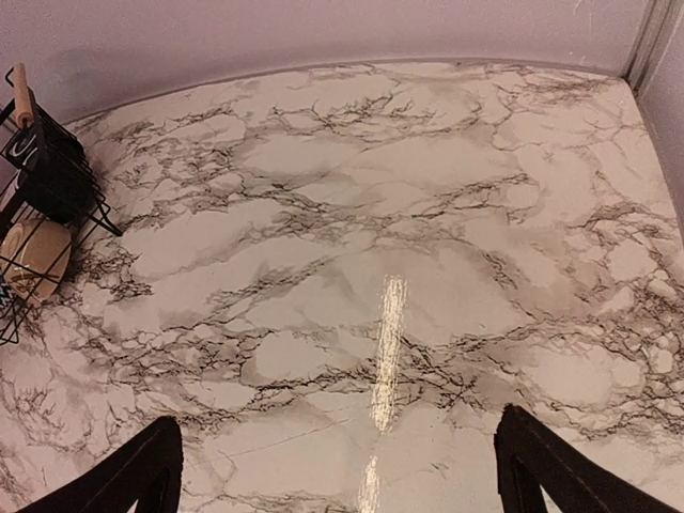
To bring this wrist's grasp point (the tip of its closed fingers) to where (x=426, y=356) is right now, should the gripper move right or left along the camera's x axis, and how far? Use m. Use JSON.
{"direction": "right", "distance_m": 0.074}

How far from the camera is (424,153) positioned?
35.6cm

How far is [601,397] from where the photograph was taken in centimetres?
23.0

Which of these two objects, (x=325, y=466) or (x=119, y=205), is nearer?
(x=325, y=466)

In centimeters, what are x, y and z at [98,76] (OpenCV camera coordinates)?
(-40.3, -30.5, 49.6)

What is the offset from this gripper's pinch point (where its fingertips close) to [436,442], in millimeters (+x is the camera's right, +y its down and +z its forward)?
(79, 94, 157)

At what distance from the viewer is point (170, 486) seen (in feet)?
0.270

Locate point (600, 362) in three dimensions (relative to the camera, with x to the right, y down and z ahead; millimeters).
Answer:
(221, 90, 241)

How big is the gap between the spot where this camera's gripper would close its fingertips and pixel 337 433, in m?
0.199

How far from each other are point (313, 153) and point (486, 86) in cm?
22.0

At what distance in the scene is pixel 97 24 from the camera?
0.394 m

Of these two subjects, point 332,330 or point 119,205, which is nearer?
point 332,330

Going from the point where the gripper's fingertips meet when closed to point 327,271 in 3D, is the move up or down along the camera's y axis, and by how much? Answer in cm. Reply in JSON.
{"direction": "up", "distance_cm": 3.6}

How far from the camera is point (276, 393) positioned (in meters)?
0.294

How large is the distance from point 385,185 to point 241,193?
15.4 cm

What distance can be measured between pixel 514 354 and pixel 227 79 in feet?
1.652

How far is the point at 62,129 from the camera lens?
43.9 cm

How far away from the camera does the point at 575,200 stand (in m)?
0.300

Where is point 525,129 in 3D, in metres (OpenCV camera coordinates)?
(0.205, -0.132, 0.342)

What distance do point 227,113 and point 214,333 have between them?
28.9cm

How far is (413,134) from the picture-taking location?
37.0cm

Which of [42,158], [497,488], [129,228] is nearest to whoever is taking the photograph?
[497,488]

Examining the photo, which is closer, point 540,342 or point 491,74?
point 540,342

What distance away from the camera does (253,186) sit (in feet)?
1.270

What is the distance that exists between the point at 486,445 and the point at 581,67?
46.4cm

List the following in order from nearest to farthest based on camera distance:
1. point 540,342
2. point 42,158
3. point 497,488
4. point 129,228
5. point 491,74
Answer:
point 497,488
point 540,342
point 42,158
point 491,74
point 129,228

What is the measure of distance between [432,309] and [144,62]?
541 mm
